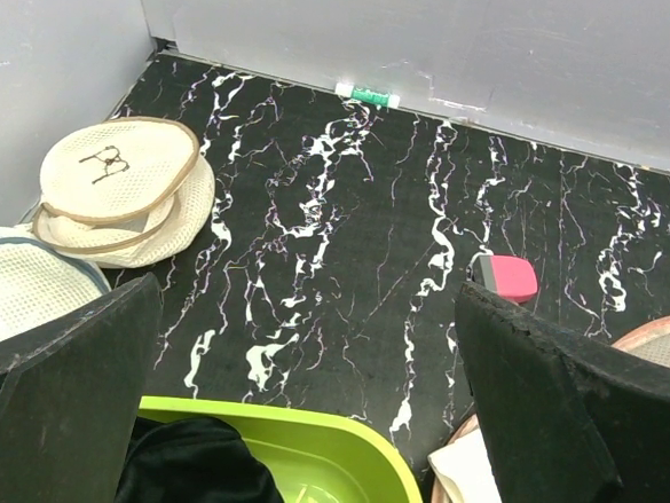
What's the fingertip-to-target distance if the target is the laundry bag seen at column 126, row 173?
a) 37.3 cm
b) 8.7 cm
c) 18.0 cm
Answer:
a
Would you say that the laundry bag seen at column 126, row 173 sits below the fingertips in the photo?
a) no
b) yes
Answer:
a
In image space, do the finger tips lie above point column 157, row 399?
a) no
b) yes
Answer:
b
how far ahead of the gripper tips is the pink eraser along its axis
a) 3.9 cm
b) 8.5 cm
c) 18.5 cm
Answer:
c
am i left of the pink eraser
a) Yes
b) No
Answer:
a
